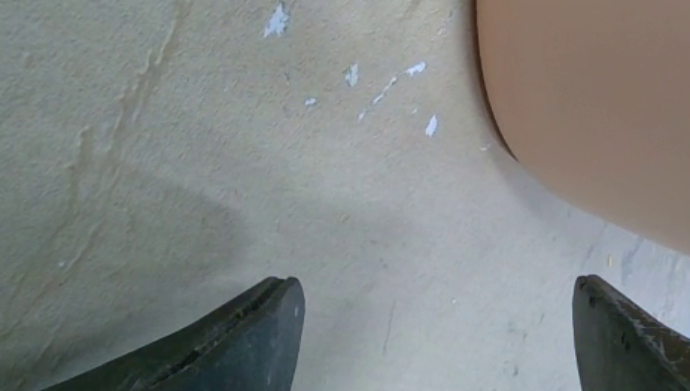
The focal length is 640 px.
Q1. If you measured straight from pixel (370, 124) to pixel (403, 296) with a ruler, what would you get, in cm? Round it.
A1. Approx. 7 cm

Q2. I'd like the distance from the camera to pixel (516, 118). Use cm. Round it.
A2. Approx. 21 cm

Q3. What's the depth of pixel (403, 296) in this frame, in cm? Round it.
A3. Approx. 22 cm

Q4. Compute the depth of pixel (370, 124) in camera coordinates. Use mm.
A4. Approx. 184 mm

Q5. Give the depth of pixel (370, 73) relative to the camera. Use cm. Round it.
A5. Approx. 18 cm

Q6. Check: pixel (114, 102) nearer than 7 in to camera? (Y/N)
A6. Y

